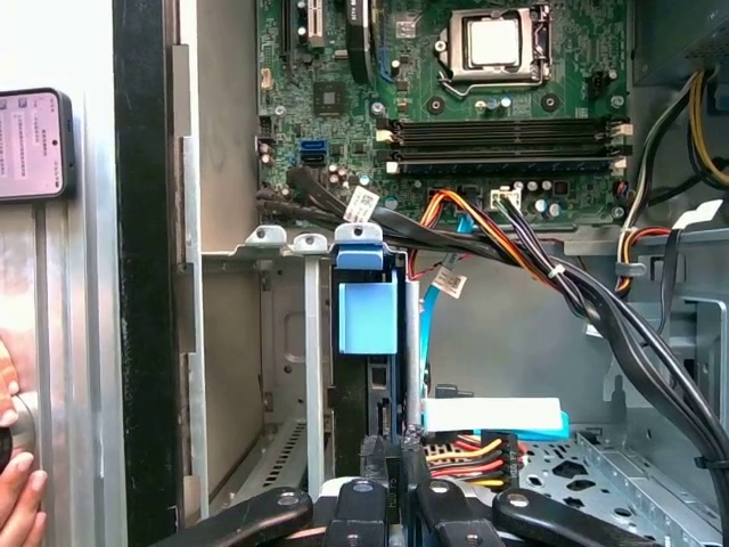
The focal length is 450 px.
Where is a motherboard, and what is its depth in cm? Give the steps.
Location: (484, 99)
Endpoints: (260, 115), (625, 115)
Apparent span = 625 − 260 = 365 px
Physical span ≈ 24.1 cm
Distance = focal length × physical span / apparent span = 450 × 24.1 / 365 = 29.7 cm
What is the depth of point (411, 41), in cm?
29.9
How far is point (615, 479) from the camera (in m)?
0.249
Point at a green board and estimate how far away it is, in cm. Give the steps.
Location: (588, 40)
Endpoints: (261, 114), (625, 114)
Apparent span = 625 − 261 = 364 px
Physical span ≈ 24.2 cm
Distance = focal length × physical span / apparent span = 450 × 24.2 / 364 = 29.9 cm
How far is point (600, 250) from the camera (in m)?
0.303
